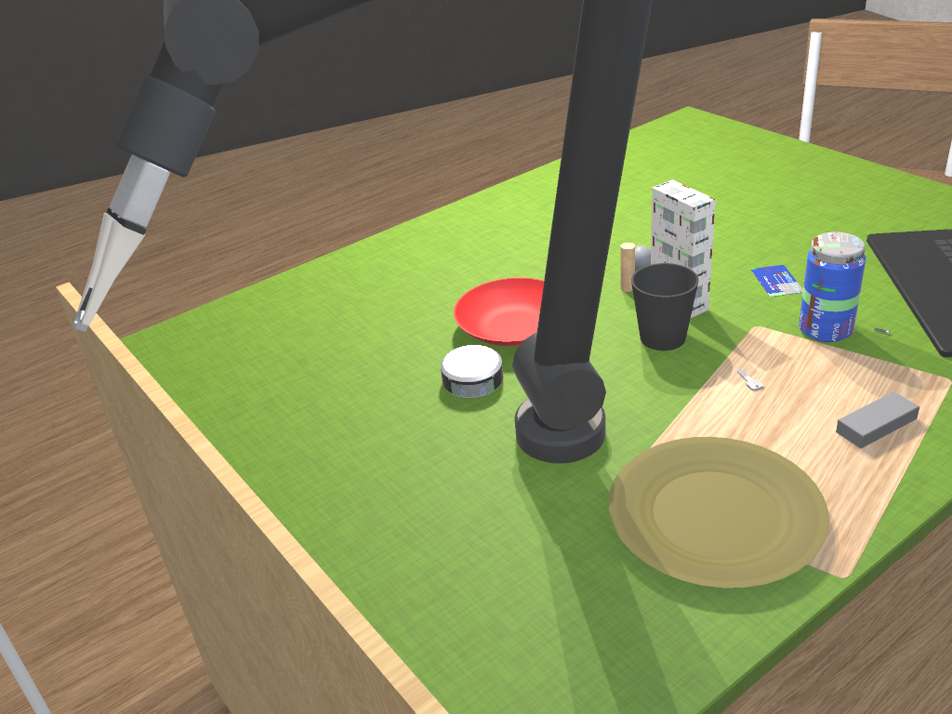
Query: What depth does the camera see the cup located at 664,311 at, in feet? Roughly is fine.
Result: 4 feet.
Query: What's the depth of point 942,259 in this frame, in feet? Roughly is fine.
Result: 5 feet.
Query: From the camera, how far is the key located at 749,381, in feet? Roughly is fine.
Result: 4 feet.
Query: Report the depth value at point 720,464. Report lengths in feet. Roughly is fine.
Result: 4 feet.
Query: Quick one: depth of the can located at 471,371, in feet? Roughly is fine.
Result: 4 feet.
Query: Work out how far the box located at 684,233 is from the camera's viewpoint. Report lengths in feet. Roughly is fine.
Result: 4 feet.
